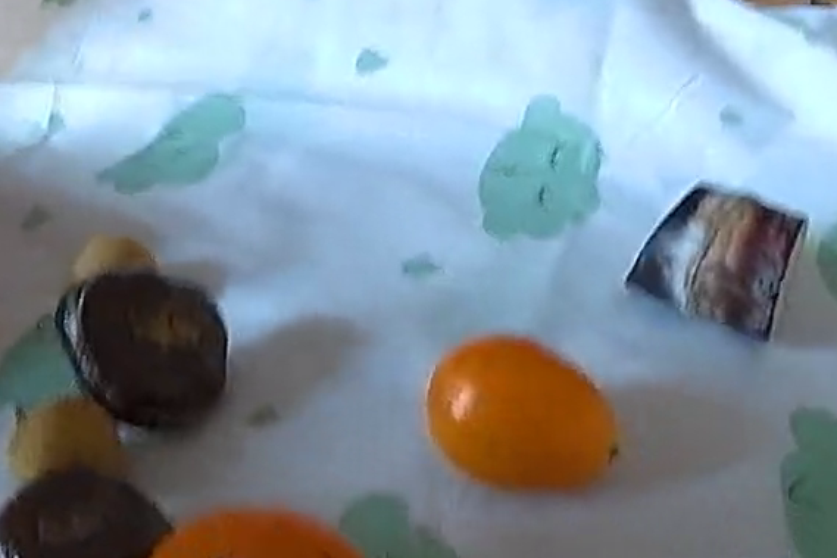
**Question:** If this photo were cut into a left photo and a right photo, which one, right or left, would the yellowish fruit at (69, 433) mostly fit into?
**Answer:** left

**Question:** Suppose the picture is reflected across a vertical line. Would the orange at (511, 412) then sit to the left or right of the yellowish fruit at (69, 433)?
**Answer:** left

